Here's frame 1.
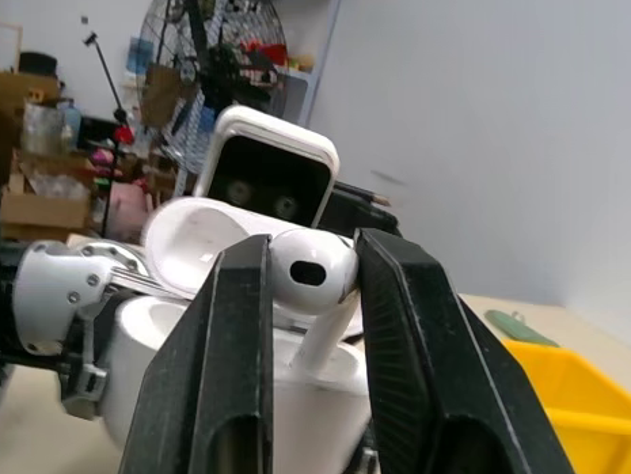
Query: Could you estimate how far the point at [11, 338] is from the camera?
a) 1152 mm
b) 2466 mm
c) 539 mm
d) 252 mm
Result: d
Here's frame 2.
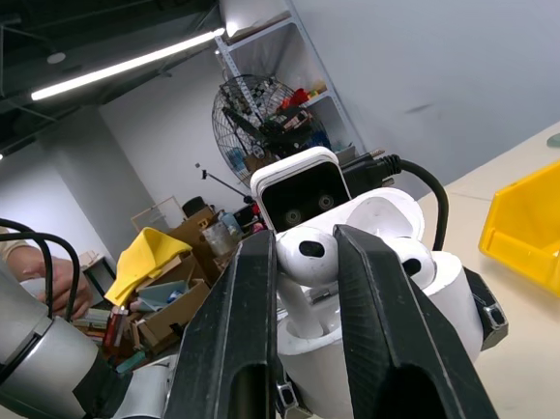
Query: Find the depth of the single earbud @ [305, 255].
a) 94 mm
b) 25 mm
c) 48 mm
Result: a
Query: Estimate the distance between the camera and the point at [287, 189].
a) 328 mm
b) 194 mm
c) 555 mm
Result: b
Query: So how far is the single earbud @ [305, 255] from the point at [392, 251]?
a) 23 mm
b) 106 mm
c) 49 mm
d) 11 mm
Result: a
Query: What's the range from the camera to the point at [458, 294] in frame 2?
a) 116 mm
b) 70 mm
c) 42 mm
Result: a
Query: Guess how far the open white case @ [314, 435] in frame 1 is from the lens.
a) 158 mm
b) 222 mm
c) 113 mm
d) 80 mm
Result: c
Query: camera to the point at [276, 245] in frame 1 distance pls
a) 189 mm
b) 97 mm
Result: b
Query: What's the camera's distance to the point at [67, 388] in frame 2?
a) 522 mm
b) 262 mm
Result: b
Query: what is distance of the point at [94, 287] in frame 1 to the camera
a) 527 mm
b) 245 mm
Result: b
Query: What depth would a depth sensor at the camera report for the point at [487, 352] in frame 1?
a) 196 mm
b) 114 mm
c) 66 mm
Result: c
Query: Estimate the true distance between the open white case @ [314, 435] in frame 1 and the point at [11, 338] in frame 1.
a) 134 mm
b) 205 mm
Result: b
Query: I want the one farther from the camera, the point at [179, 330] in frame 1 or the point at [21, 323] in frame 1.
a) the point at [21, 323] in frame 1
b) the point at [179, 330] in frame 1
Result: a
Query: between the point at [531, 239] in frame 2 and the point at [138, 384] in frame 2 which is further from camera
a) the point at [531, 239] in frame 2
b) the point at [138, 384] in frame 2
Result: a
